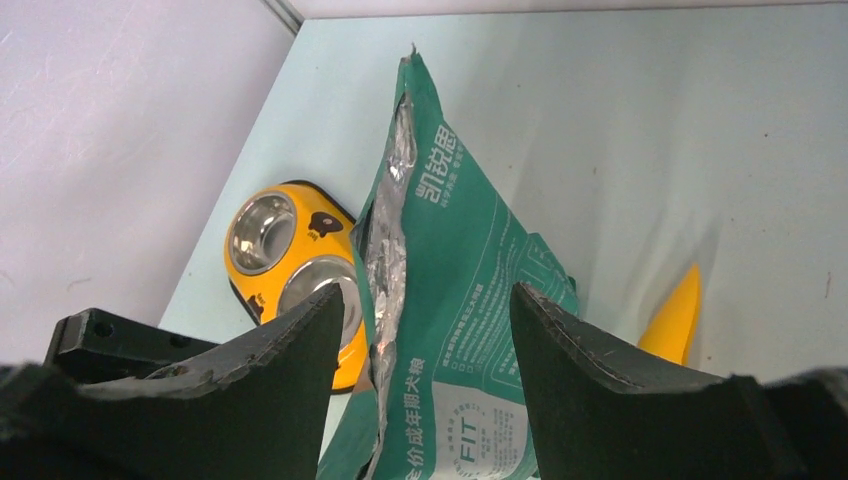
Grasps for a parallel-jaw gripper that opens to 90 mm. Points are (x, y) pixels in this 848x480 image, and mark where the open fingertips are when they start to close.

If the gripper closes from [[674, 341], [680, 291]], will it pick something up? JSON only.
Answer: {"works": false, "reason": "too_narrow"}

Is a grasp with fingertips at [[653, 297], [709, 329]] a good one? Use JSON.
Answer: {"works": true}

